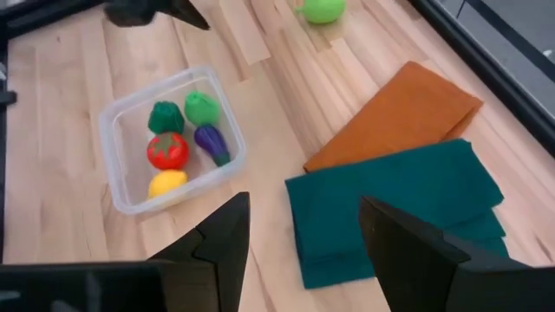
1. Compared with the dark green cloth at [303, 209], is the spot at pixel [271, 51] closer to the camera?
no
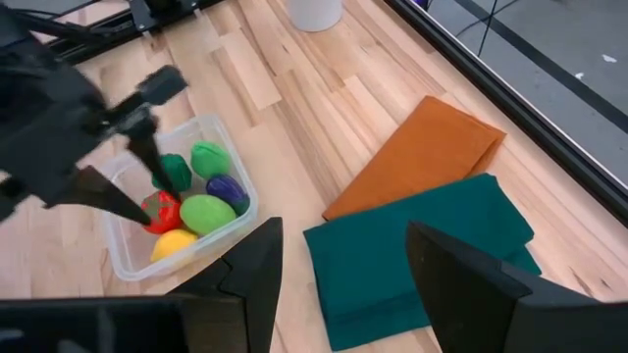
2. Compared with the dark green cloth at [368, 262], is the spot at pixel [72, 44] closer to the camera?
no
